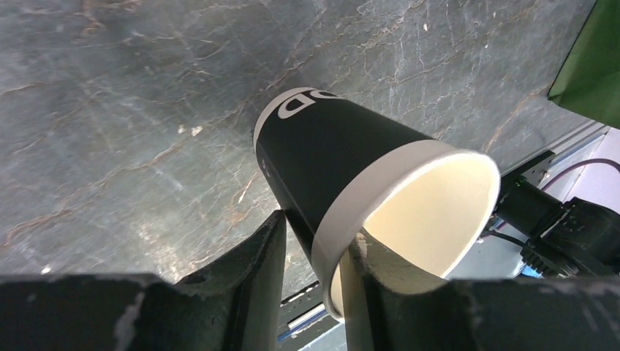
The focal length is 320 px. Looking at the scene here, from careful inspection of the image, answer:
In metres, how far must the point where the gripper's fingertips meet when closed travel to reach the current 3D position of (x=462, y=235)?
0.076

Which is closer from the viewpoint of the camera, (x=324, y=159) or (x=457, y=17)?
(x=324, y=159)

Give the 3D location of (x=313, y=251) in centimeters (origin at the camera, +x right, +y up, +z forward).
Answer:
(-0.1, -2.8, 11.7)

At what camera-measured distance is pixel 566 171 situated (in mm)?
551

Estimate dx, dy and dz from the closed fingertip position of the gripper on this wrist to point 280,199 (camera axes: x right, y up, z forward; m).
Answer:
(-0.014, 0.008, -0.001)

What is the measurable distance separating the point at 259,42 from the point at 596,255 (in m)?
0.417

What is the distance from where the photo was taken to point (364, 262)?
0.086 metres

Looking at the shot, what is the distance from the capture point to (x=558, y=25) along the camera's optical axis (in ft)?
0.965

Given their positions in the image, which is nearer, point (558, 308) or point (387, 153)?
point (558, 308)

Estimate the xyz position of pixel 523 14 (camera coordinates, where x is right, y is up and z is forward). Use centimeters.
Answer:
(17.2, 13.3, 25.8)

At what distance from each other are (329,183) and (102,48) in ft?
0.352

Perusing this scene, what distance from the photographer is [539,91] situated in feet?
1.145

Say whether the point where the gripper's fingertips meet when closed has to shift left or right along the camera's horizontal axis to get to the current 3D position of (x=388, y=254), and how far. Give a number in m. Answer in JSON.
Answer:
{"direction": "right", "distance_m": 0.023}

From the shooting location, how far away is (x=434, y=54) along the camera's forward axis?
0.230 metres

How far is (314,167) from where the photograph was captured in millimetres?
127

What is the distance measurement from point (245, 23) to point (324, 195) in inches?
3.74

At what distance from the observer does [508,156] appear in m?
0.406

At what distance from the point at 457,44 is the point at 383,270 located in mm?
219

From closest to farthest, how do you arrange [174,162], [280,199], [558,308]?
[558,308] < [280,199] < [174,162]

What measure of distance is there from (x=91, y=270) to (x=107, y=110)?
101 millimetres

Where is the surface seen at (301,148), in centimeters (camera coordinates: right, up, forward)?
(-0.6, 1.2, 13.8)

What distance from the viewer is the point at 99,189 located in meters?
0.159

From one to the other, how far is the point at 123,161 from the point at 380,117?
12.8cm

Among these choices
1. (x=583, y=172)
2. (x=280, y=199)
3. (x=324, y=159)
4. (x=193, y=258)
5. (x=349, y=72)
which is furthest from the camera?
(x=583, y=172)

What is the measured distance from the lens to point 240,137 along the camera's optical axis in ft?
0.606

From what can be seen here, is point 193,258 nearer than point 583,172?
Yes

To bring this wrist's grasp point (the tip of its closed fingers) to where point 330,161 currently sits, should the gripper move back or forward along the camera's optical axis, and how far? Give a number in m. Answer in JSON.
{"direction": "back", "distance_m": 0.027}
